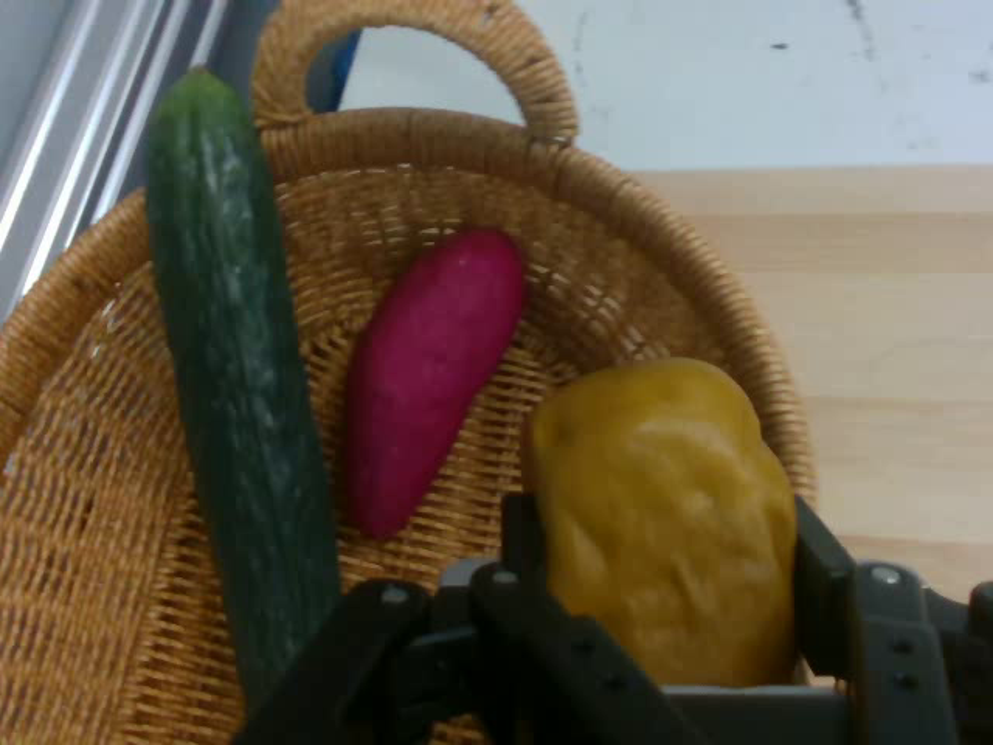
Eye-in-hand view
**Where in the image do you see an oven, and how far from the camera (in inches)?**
I don't see the oven anywhere in the frame.

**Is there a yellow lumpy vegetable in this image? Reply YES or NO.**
YES

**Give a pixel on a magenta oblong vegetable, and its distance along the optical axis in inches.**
(429, 374), 12.0 inches

